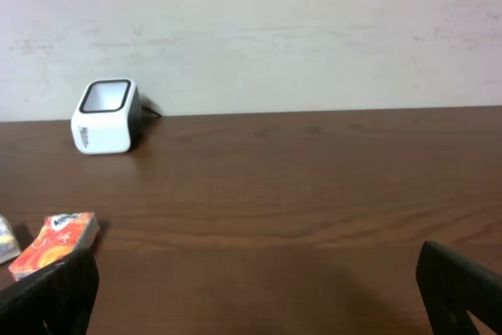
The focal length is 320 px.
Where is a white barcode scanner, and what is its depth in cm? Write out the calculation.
Location: (109, 109)
Endpoints: (73, 116), (140, 116)
Apparent size = 140 - 73 = 67 px
True size ≈ 10.2 cm
Depth = focal length · true size / apparent size = 320 · 10.2 / 67 = 48.7 cm
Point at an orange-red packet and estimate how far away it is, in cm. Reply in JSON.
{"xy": [68, 230], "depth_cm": 30.6}
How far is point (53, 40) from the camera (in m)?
0.552
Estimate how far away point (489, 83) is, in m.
0.580
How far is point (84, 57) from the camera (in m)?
0.567
